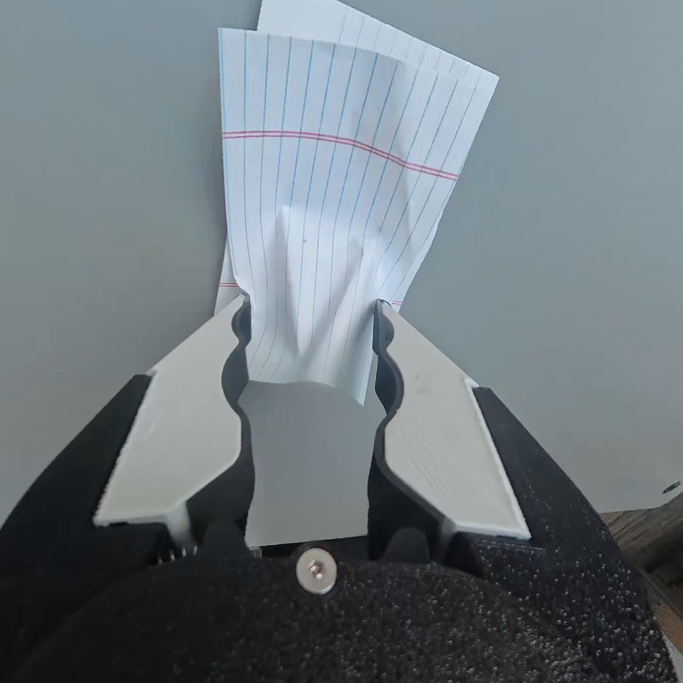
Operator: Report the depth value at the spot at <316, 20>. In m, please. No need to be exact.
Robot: Measured from the camera, the spot at <316, 20> is 0.11 meters away.
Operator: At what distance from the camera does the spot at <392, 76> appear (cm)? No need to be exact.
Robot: The spot at <392, 76> is at a depth of 13 centimeters.
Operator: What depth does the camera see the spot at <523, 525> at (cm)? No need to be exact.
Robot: In this image, the depth of the spot at <523, 525> is roughly 6 centimeters.
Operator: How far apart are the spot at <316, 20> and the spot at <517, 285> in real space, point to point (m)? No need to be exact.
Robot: From the spot at <316, 20> to the spot at <517, 285> it is 0.17 meters.
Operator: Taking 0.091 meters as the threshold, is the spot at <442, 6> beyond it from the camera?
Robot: Yes
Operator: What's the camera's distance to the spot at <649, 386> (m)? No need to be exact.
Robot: Measured from the camera, the spot at <649, 386> is 0.38 meters away.
